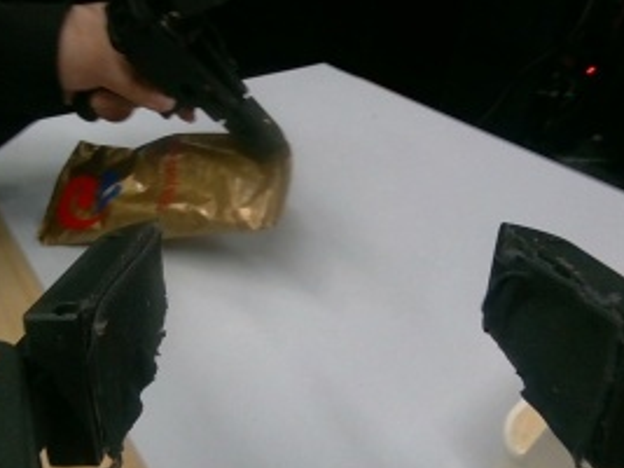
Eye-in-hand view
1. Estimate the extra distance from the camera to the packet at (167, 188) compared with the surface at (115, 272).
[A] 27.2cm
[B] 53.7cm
[A]
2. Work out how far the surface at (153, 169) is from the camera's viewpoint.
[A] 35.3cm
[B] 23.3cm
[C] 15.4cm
[A]
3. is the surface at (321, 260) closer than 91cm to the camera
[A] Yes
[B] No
[A]
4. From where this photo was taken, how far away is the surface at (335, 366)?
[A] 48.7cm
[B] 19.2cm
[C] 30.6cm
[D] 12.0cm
[C]
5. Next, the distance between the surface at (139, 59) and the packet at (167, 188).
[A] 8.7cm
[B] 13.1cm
[A]
